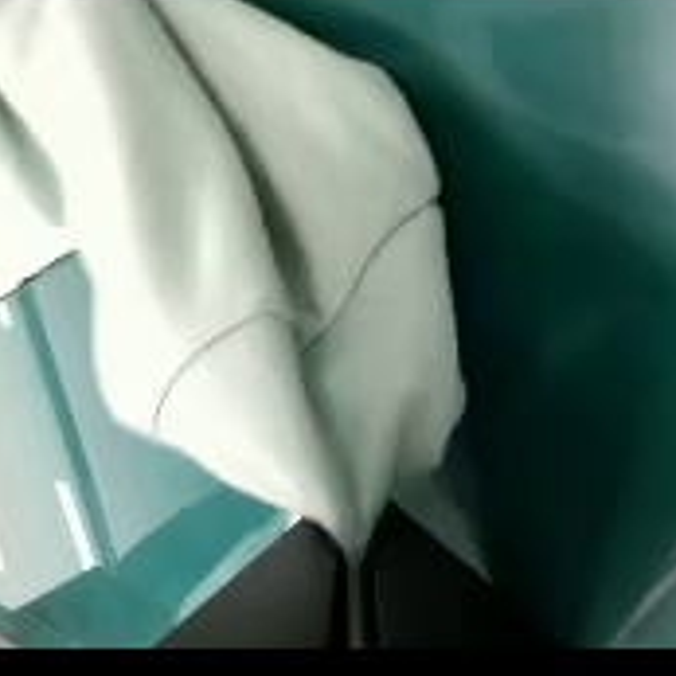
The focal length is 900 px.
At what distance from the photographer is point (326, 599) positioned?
12.4 centimetres

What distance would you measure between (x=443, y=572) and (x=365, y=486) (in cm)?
3.2

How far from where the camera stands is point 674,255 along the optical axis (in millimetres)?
151

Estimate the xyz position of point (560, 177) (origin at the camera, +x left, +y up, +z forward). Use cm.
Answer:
(-3.9, 2.8, 15.9)

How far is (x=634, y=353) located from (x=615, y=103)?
44 mm

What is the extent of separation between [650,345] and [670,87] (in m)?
0.044

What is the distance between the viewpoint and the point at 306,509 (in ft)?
0.494

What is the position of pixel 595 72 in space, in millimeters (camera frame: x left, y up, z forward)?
(-42, 43, 148)

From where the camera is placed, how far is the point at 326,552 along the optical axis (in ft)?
0.440

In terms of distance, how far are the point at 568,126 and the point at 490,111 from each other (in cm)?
1.5

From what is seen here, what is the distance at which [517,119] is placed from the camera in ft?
0.523

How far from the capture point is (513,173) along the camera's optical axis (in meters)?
0.164

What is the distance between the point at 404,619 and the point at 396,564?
15 mm

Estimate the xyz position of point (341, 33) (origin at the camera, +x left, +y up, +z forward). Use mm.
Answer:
(-1, 58, 174)

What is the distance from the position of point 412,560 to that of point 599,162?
0.074 meters

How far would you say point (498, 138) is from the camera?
16.3 centimetres

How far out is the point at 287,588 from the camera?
0.120 m

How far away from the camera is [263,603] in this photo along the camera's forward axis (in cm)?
11.6
